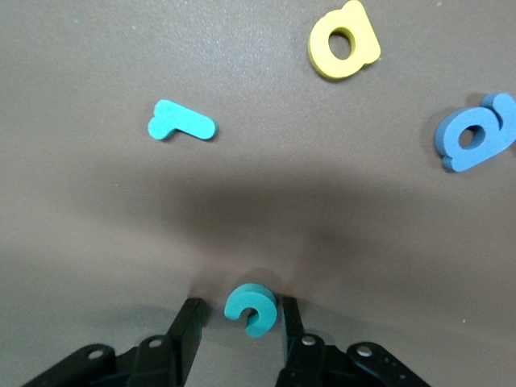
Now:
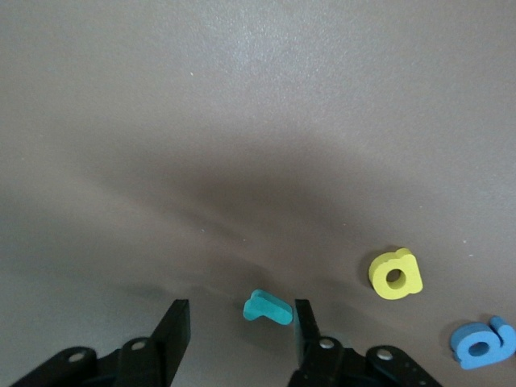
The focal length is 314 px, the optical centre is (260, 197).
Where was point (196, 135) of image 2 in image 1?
out of view
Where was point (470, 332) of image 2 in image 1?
[457, 115]
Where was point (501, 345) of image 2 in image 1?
[500, 126]
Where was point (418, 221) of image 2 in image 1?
out of view
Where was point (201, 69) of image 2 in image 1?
out of view
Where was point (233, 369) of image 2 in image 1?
[161, 230]
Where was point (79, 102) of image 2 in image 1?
out of view
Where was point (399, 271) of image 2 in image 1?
[348, 42]
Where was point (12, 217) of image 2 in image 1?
out of view
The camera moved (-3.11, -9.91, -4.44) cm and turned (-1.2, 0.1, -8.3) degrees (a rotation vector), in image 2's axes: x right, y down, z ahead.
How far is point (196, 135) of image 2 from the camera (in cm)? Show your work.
In image 1: out of view, so can't triangulate
Depth ≈ 15.2 cm
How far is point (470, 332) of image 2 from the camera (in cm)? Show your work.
In image 1: (457, 115)
Lens distortion: small
Corrected for the turn = (457, 115) rotated by (1.2, -0.1, 8.3) degrees = (467, 138)
Parallax in y = 138 − 332 = -194 px
Pixels from centre = 138 − 197 = -59 px
Depth = (focal length × move down − pixels from centre × move ahead) ÷ parallax = (314 × (-9.91) − (-59) × (-4.44)) ÷ (-194) = (-3111.74 − 261.96) ÷ (-194) = -3373.7 ÷ (-194) = 17.4 cm
